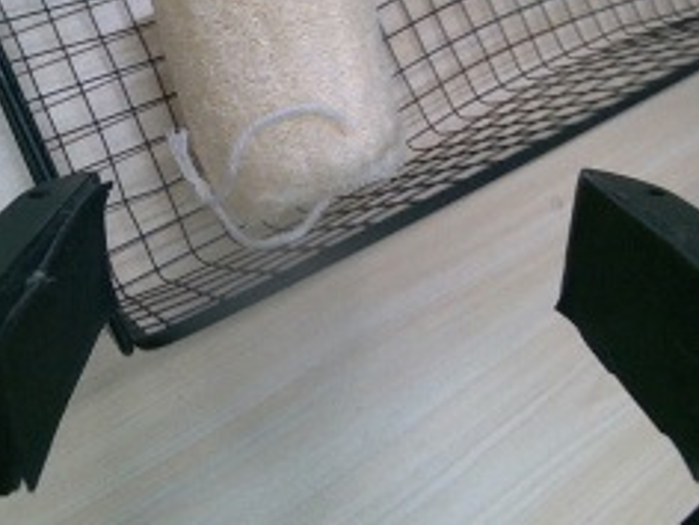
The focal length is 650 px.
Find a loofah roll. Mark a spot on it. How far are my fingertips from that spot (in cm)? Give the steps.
Where the fingertips would meet: at (330, 212), depth ≈ 11.4 cm
Loofah roll: at (273, 72), depth ≈ 16.4 cm
Ahead = object depth - fingertip depth = 16.4 - 11.4 = 5.0 cm
Right of the fingertips ≈ -1.0 cm
Down from the fingertips ≈ -3.2 cm
Straight-line distance = √(ahead² + right² + down²) = √(5.0² + (-1.0)² + (-3.2)²) = 6.0 cm
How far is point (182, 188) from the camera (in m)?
0.213
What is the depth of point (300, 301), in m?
0.225
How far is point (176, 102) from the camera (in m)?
0.215
